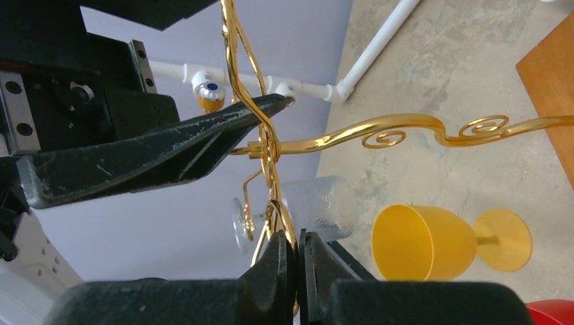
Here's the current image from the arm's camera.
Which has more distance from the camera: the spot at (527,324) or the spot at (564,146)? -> The spot at (564,146).
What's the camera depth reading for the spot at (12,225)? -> 269 mm.
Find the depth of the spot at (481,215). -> 415 mm.
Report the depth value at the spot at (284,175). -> 799 mm.
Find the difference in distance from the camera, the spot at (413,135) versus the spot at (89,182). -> 383 mm.
